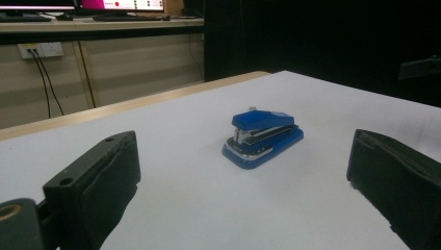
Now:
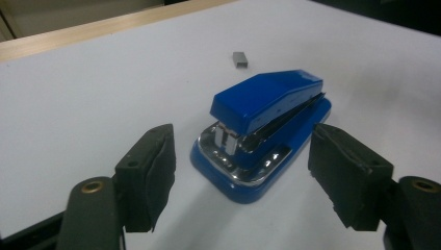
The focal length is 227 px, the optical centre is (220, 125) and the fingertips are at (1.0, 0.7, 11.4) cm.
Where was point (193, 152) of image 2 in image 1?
[224, 148]
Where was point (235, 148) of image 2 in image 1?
[242, 140]
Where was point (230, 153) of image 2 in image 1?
[239, 143]
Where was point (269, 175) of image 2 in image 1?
[261, 157]
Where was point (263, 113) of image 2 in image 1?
[254, 123]
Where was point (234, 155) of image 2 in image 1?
[241, 144]
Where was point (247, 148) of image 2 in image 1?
[248, 142]
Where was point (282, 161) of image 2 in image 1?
[268, 152]
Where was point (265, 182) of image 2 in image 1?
[258, 160]
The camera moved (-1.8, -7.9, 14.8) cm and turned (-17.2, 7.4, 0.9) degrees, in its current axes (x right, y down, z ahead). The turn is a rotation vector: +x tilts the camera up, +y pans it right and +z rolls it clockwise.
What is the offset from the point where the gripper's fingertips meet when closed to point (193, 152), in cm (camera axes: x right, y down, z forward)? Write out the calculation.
Match in image 1: (224, 148)
Lens distortion: small
Corrected for the turn = (224, 148) rotated by (17.2, -7.4, -0.9) degrees = (194, 79)
Shift in y = 79 - 152 = -73 px
Pixels from centre = 79 - 125 = -46 px
Depth = (focal length * move down - pixels from centre * move ahead) / shift = (227 * (-7.9) - (-46) * 14.8) / (-73) = (-1793.3 - (-680.8)) / (-73) = -1112.5 / (-73) = 15.2 cm
Right of the camera = (x - centre x) * depth / focal length = (193 - 220) * 15.2 / 227 = -1.8 cm
Down from the camera = (y - centre y) * depth / focal length = (152 - 125) * 15.2 / 227 = 1.8 cm
From the fingertips = (right, down, depth) - fingertips = (-1.8, 1.8, 15.2) - (1.0, 0.7, 11.4) = (-2.8, 1.1, 3.8) cm
Is that point where the fingertips would close? no
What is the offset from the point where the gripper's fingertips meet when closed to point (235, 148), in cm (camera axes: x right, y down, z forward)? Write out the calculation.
Match in image 1: (242, 140)
Lens distortion: small
Corrected for the turn = (242, 140) rotated by (17.2, -7.4, -0.9) degrees = (212, 71)
Shift in y = 71 - 148 = -77 px
Pixels from centre = 71 - 125 = -54 px
Depth = (focal length * move down - pixels from centre * move ahead) / shift = (227 * (-7.9) - (-54) * 14.8) / (-77) = (-1793.3 - (-799.2)) / (-77) = -994.1 / (-77) = 12.9 cm
Right of the camera = (x - centre x) * depth / focal length = (235 - 220) * 12.9 / 227 = 0.9 cm
Down from the camera = (y - centre y) * depth / focal length = (148 - 125) * 12.9 / 227 = 1.3 cm
From the fingertips = (right, down, depth) - fingertips = (0.9, 1.3, 12.9) - (1.0, 0.7, 11.4) = (-0.1, 0.6, 1.5) cm
Is that point where the fingertips would close? maybe
